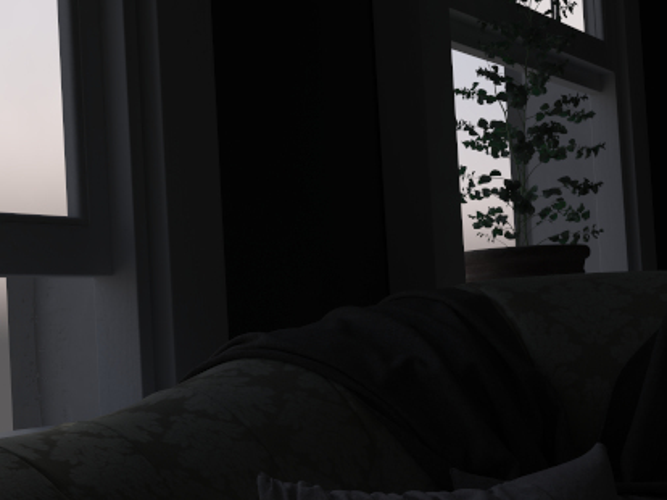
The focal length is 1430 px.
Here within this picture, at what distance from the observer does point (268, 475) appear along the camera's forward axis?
186 centimetres

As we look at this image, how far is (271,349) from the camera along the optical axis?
2.15 metres

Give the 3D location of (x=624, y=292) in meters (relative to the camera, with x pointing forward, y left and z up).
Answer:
(2.43, -0.49, -0.07)

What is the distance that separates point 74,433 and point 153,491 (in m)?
0.13

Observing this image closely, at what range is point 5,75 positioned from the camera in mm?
2408

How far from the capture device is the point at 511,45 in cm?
403

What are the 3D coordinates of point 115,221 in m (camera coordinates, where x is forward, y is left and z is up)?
(2.57, 0.39, 0.05)

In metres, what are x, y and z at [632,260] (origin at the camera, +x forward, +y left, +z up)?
(5.01, -1.05, -0.04)

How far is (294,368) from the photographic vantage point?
2.10 metres

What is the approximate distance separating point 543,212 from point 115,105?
1737 millimetres

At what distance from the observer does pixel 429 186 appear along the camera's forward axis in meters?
3.56

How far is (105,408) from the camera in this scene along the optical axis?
257 centimetres

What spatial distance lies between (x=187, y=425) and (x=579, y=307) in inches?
31.6

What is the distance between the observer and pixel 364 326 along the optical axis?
2.26 meters

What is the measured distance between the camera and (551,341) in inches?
91.6
